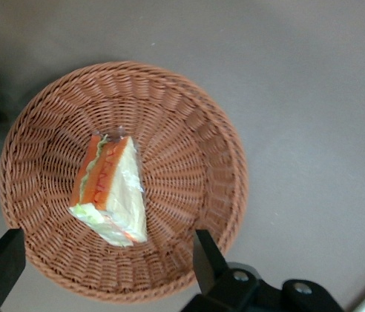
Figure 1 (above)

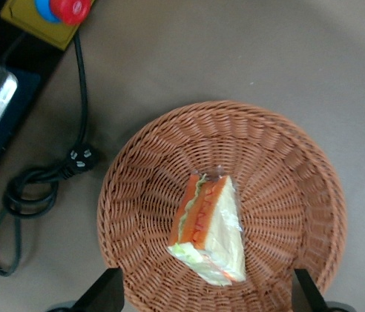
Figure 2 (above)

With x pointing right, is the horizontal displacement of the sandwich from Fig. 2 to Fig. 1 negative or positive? negative
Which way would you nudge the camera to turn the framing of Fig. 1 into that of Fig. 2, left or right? left
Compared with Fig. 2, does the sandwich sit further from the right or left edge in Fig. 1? right
